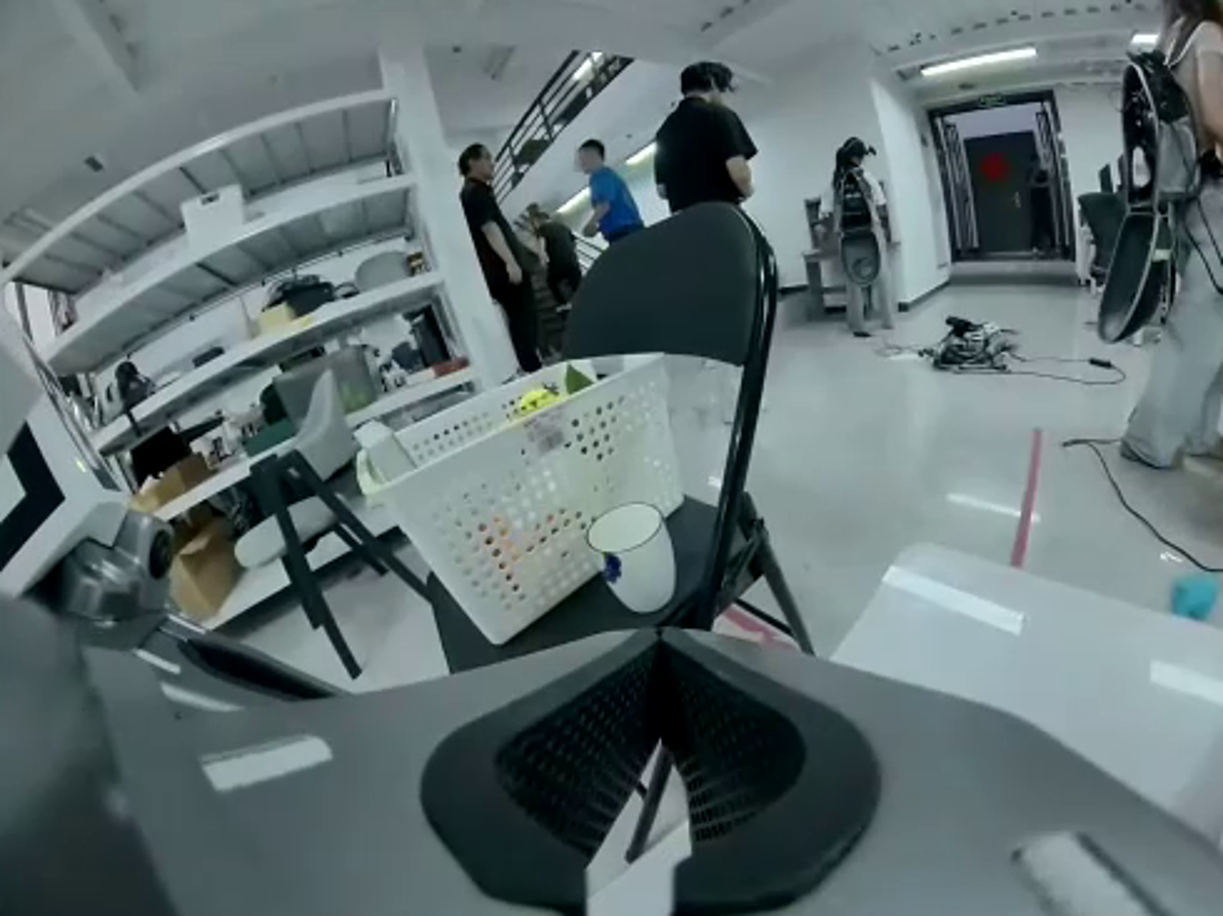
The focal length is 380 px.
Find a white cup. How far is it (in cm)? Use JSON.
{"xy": [642, 567], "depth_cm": 33.1}
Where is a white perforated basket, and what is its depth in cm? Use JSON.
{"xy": [502, 495], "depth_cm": 33.2}
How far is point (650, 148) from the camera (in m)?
4.168
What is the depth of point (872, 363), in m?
2.166
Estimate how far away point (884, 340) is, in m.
2.515
